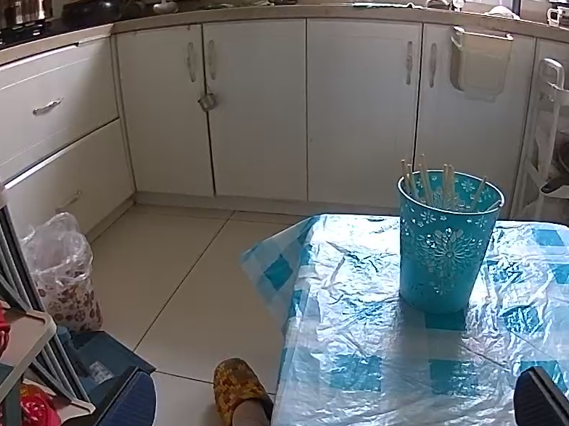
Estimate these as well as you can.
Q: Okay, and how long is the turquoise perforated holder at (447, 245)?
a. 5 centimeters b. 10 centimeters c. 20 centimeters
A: c
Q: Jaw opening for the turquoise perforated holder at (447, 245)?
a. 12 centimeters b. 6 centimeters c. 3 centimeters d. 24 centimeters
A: a
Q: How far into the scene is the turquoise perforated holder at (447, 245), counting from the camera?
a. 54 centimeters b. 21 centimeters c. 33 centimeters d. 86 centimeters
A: a
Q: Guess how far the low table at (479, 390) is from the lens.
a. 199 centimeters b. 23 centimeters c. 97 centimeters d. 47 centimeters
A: d
